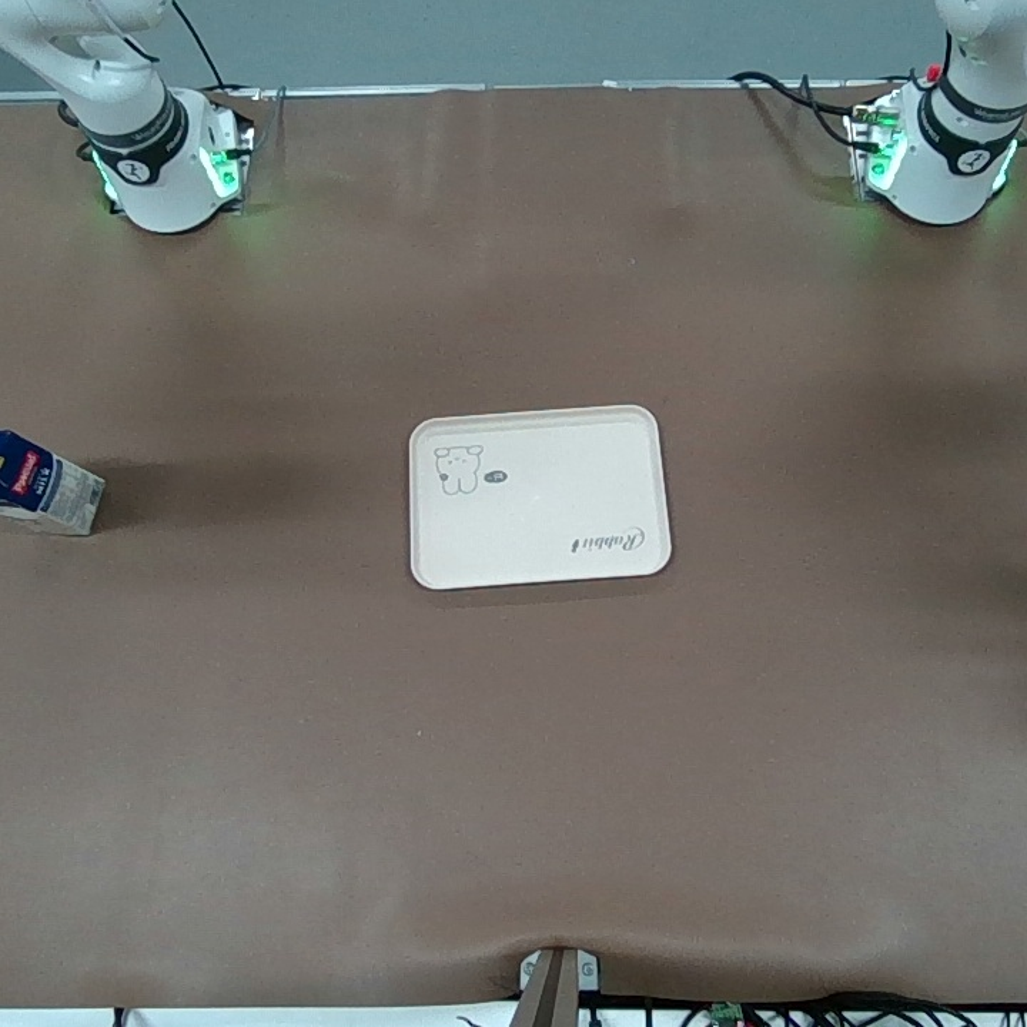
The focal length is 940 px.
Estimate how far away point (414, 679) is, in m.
1.064
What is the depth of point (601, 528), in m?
1.118
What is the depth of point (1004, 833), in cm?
99.3
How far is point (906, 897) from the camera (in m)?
0.972
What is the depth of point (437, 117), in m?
1.326
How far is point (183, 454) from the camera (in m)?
1.171
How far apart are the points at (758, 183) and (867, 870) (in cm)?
88.5
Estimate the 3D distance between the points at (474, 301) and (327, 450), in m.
0.273
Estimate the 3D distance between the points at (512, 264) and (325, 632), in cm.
53.5
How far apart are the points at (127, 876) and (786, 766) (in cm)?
71.3
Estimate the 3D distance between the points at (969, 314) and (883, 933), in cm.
75.7
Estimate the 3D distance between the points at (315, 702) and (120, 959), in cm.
31.7
